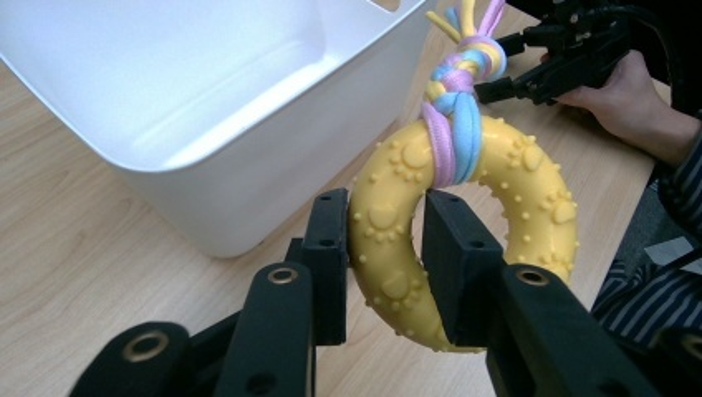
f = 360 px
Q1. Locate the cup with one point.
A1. The camera can't see the cup from here.

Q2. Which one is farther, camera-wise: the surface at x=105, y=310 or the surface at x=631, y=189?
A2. the surface at x=631, y=189

